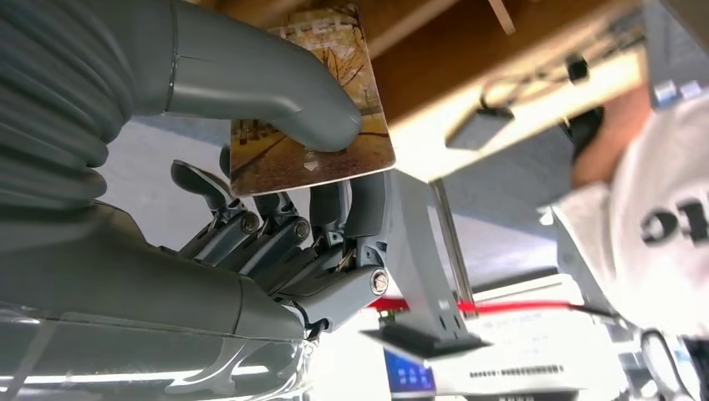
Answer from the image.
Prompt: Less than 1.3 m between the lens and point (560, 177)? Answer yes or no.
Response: No.

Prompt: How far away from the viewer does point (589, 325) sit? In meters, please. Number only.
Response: 6.42

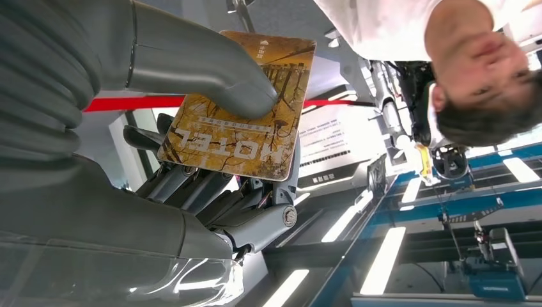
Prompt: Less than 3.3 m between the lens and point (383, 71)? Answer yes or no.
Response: Yes.

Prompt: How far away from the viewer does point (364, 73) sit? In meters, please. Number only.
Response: 3.21

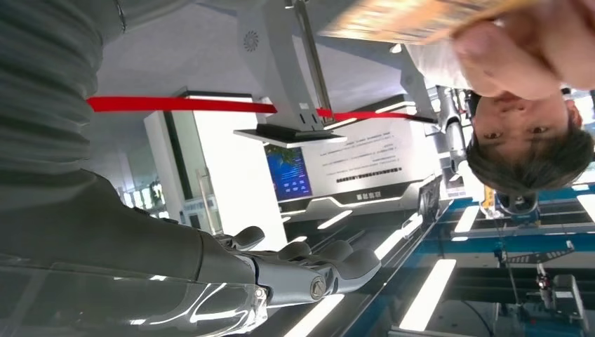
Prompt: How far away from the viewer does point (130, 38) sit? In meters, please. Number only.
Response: 2.21

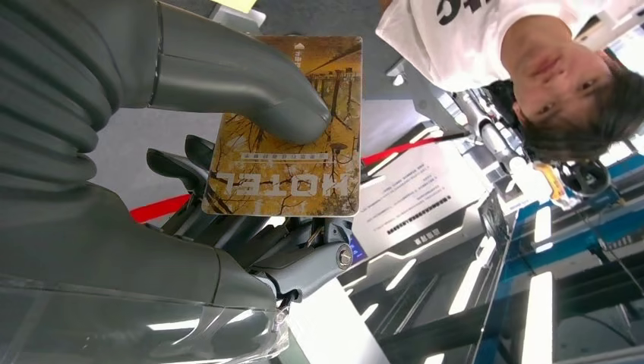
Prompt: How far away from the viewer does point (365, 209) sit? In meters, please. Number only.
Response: 8.63

